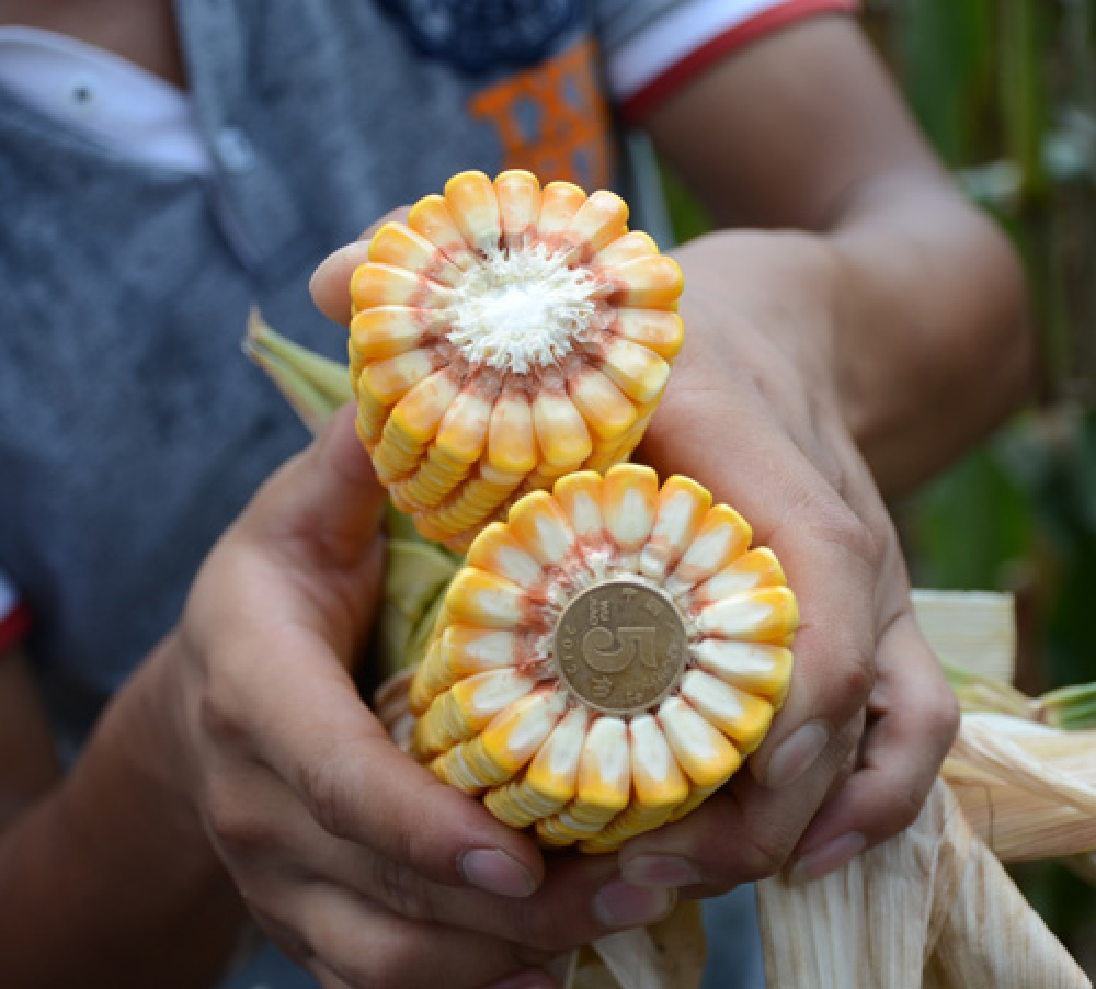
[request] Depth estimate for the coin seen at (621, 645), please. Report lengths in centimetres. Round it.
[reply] I'd say 28 centimetres.
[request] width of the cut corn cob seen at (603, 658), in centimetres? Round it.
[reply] Approximately 5 centimetres.
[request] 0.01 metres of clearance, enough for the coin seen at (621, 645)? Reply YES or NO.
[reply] NO
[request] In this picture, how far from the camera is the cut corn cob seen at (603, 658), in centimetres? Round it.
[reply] About 28 centimetres from the camera.
